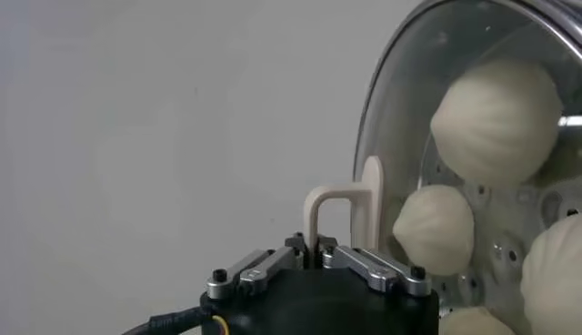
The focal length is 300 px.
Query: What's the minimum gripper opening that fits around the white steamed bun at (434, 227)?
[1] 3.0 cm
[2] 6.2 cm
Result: 2
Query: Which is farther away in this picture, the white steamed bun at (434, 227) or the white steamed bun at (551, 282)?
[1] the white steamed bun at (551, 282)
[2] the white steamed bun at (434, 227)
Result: 2
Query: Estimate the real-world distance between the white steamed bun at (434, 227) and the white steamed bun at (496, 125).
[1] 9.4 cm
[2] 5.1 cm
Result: 1
